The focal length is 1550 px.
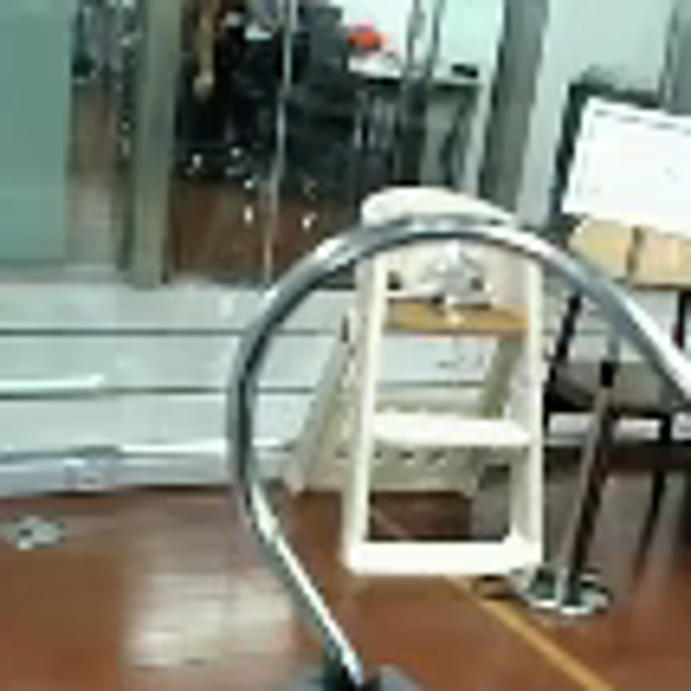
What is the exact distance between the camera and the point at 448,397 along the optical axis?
3.640 m

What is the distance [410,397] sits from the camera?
3605 millimetres

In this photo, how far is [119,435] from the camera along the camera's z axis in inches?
136.46

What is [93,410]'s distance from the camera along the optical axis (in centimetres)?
345.7

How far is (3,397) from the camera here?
338.7cm

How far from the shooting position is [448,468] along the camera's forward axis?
366.0 cm

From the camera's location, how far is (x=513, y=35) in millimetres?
3890

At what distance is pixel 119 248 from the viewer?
378.2 cm

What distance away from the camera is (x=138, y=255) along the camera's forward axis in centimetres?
376.9
